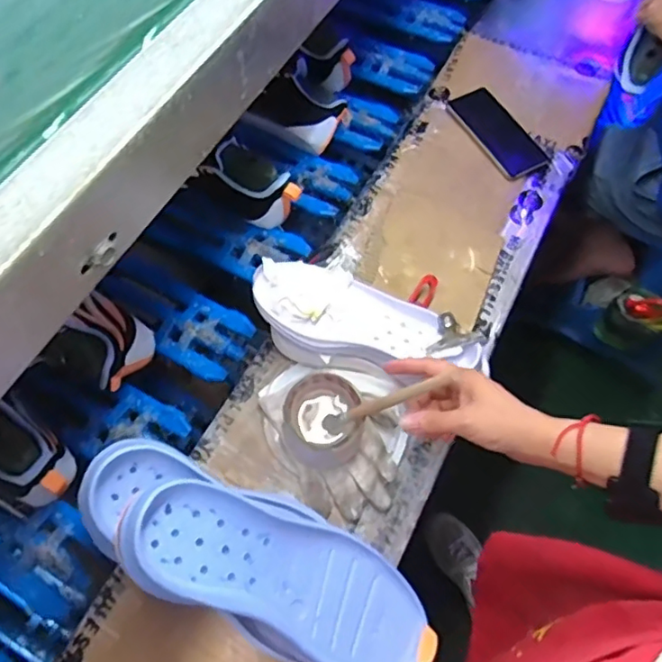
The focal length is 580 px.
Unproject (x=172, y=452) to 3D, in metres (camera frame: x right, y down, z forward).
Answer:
(-0.135, 0.102, 0.498)

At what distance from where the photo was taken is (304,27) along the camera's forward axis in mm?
455

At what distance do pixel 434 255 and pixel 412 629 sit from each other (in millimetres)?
410

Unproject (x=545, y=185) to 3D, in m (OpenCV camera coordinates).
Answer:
(0.300, -0.204, 0.798)

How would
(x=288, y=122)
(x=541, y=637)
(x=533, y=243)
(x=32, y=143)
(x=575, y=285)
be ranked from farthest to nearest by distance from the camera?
1. (x=575, y=285)
2. (x=288, y=122)
3. (x=533, y=243)
4. (x=541, y=637)
5. (x=32, y=143)

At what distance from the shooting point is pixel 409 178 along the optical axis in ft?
2.568

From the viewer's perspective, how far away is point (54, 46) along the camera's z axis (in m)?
0.350

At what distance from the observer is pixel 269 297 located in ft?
1.999

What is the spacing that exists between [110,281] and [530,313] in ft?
3.734

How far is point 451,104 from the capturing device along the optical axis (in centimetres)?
82.9

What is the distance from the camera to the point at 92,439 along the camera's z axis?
26.20 inches

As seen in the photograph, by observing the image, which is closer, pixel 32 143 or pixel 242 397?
pixel 32 143

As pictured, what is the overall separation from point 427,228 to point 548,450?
0.351 metres

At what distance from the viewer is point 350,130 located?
869 mm

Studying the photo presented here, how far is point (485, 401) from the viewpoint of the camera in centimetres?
49.9

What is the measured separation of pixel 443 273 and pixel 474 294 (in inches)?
1.76

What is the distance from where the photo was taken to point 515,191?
0.791 metres

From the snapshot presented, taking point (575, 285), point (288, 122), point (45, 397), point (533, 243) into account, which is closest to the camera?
point (45, 397)

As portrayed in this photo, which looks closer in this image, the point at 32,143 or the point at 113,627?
the point at 32,143

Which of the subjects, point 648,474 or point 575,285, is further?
point 575,285

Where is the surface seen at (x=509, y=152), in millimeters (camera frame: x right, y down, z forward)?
(256, -257, 812)

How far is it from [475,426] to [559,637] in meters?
0.218

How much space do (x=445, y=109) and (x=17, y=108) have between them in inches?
25.53
